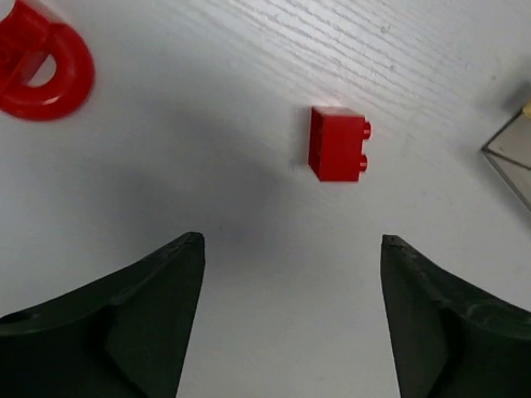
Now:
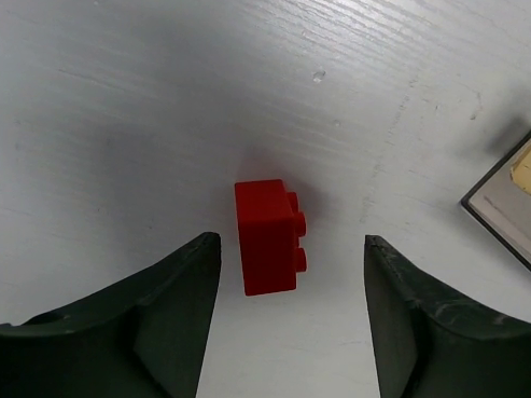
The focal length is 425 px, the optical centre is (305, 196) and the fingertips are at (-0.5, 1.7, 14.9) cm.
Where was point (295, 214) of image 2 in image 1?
[363, 123]
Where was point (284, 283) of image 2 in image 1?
[349, 177]
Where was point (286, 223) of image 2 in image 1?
[354, 131]
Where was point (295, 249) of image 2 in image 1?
[359, 152]
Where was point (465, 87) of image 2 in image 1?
[488, 53]
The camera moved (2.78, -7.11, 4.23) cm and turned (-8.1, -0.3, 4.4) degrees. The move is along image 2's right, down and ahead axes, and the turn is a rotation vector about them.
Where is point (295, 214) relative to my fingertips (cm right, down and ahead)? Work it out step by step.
Same point in image 1: (363, 123)
Lens distortion: small
With the camera's turn undone = (363, 123) rotated by (8.1, 0.3, -4.4) degrees = (359, 55)
Shift in y = 55 - 214 = -159 px
Pixels from centre = 55 - 196 = -141 px
Depth = (focal length × move down - pixels from centre × move ahead) / shift = (425 × (-7.11) - (-141) × 4.23) / (-159) = (-3021.75 - (-596.43)) / (-159) = -2425.32 / (-159) = 15.3 cm
Right of the camera = (x - centre x) × depth / focal length = (295 - 305) × 15.3 / 425 = -0.4 cm
Down from the camera = (y - centre y) × depth / focal length = (214 - 196) × 15.3 / 425 = 0.6 cm
From the fingertips = (right, down, depth) - fingertips = (-0.4, 0.6, 15.3) - (-0.5, 1.7, 14.9) = (0.1, -1.1, 0.4) cm
Is that point where the fingertips would close? maybe
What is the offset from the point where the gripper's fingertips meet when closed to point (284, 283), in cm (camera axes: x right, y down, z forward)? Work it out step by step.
Same point in image 1: (349, 177)
Lens distortion: small
With the camera's turn undone = (349, 177) rotated by (8.1, 0.3, -4.4) degrees = (348, 113)
Shift in y = 113 - 283 = -170 px
Pixels from centre = 113 - 196 = -83 px
Depth = (focal length × move down - pixels from centre × move ahead) / shift = (425 × (-7.11) - (-83) × 4.23) / (-170) = (-3021.75 - (-351.09)) / (-170) = -2670.66 / (-170) = 15.7 cm
Right of the camera = (x - centre x) × depth / focal length = (284 - 305) × 15.7 / 425 = -0.8 cm
Down from the camera = (y - centre y) × depth / focal length = (283 - 196) × 15.7 / 425 = 3.2 cm
From the fingertips = (right, down, depth) - fingertips = (-0.8, 3.2, 15.7) - (-0.5, 1.7, 14.9) = (-0.3, 1.5, 0.8) cm
Is that point where the fingertips would close? maybe
